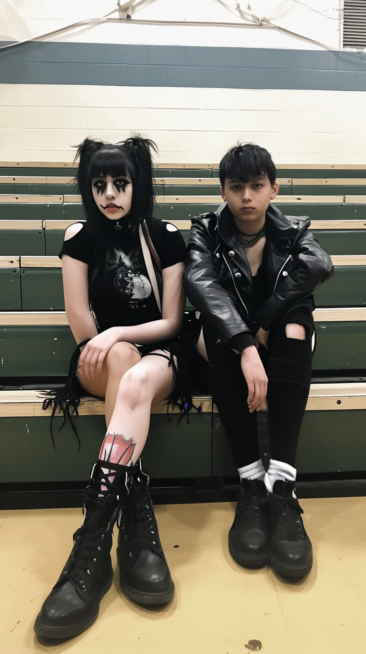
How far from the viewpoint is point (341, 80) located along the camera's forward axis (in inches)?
132

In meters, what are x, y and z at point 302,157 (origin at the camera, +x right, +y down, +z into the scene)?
(0.97, -1.38, 3.41)

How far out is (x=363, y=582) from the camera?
76cm

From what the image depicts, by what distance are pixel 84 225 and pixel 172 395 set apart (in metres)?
0.46

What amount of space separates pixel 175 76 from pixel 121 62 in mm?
417

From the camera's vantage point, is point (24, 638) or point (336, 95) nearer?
point (24, 638)

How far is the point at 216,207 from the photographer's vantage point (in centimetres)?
205

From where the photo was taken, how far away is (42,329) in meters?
1.18

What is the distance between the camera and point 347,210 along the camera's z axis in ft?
6.95

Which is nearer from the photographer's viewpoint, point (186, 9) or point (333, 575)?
point (333, 575)

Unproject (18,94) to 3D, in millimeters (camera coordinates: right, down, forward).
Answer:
(-1264, -1785, 3219)

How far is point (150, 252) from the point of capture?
1.03 m

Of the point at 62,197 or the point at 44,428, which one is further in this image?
the point at 62,197

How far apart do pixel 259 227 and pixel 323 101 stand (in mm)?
2954

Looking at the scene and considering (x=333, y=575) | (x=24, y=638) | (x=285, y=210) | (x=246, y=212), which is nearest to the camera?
(x=24, y=638)

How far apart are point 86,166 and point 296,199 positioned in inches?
55.2

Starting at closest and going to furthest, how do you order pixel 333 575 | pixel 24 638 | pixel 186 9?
pixel 24 638, pixel 333 575, pixel 186 9

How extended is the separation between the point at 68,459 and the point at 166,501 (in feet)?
0.86

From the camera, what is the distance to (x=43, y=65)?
3.20m

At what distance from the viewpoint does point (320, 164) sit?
10.4ft

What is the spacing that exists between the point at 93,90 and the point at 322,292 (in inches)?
107

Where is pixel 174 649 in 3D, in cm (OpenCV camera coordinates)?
(-1, 48, 62)

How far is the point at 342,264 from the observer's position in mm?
1403
